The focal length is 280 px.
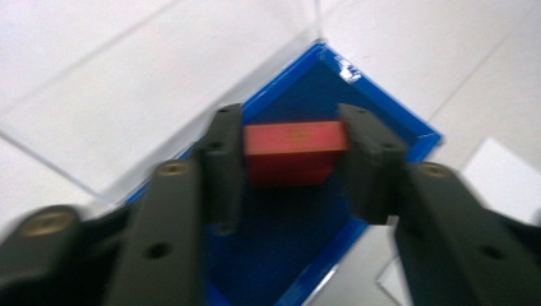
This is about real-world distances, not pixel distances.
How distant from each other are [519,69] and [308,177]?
0.163 m

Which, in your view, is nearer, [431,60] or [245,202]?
[245,202]

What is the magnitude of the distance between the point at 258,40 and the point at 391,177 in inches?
5.13

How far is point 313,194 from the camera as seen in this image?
0.413ft

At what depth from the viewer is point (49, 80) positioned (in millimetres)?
159

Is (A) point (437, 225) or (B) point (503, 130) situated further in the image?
(B) point (503, 130)

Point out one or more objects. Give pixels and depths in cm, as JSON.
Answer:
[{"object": "red block", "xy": [294, 153], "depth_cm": 9.5}, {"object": "blue tray", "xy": [408, 130], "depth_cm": 13.9}]

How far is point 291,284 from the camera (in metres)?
0.112

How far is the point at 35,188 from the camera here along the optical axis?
0.137 m

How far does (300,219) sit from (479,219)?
7.2 cm

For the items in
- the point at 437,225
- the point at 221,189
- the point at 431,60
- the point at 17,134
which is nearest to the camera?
the point at 437,225

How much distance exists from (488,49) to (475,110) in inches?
1.98

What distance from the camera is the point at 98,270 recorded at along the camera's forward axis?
0.061 m

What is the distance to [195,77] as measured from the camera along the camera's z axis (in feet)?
0.535

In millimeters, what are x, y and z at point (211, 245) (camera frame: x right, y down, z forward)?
(-25, 39, 117)

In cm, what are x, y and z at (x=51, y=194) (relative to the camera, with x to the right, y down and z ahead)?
(-10.9, 2.1, 13.7)

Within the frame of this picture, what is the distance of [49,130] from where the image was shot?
0.148 m

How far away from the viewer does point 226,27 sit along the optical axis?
0.581ft
